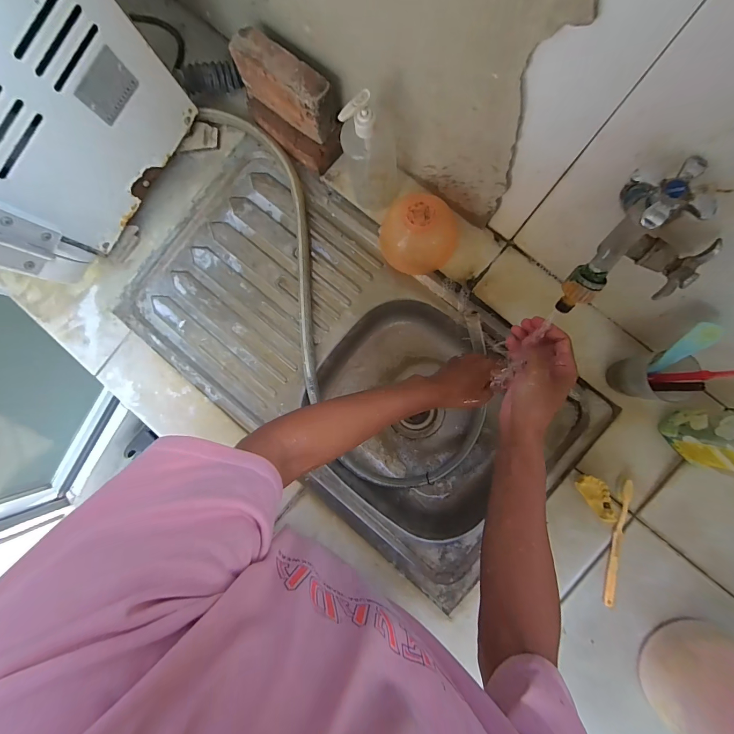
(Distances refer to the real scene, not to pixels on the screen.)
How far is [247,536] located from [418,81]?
0.482m

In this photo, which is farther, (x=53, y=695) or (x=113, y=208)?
(x=113, y=208)

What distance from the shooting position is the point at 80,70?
394 mm

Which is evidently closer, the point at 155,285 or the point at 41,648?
the point at 41,648

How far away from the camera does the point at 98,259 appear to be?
1.916ft

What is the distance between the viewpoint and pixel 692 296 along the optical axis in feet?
1.244

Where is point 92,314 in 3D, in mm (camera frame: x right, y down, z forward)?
(-478, -92, 586)

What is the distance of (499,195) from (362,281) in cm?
23.0

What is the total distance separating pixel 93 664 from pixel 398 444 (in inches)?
21.76

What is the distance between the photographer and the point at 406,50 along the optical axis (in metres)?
0.355

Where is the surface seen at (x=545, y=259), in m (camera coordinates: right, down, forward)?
(0.266, -0.160, 0.500)

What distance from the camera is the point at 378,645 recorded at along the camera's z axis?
0.250 metres

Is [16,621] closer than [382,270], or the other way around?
[16,621]

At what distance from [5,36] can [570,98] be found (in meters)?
0.547

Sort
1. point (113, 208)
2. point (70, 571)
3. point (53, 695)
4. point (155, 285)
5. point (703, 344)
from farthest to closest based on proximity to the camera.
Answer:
point (155, 285)
point (113, 208)
point (703, 344)
point (70, 571)
point (53, 695)

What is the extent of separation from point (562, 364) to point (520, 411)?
0.070m

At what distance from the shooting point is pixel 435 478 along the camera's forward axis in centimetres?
62.9

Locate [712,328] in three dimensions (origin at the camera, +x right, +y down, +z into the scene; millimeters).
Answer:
(357, -40, 347)

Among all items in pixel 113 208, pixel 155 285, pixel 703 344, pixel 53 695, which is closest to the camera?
pixel 53 695

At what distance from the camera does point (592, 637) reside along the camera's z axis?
492mm

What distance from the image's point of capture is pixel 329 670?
19.6cm

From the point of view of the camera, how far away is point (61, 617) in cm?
13.4

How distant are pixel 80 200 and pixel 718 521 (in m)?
0.997
